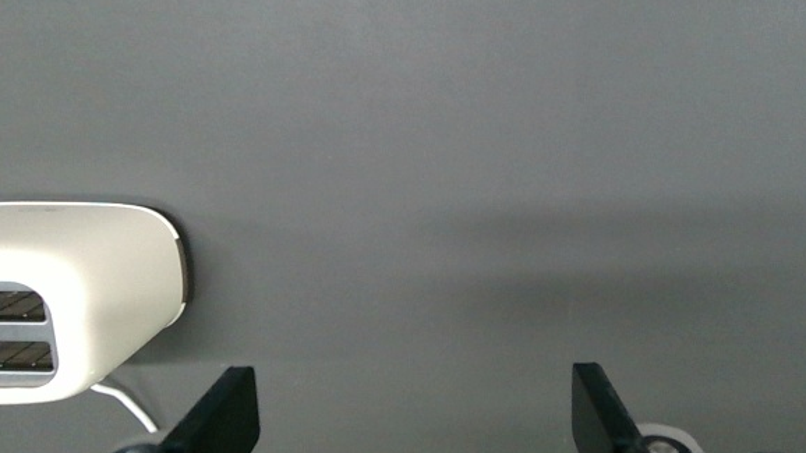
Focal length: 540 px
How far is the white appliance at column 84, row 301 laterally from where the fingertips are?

27.2cm to the left.

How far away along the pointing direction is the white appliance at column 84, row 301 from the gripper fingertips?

Approx. 24.5cm.

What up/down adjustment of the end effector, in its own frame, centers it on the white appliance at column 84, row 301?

4.1cm down.

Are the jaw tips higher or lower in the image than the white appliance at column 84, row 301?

Lower.

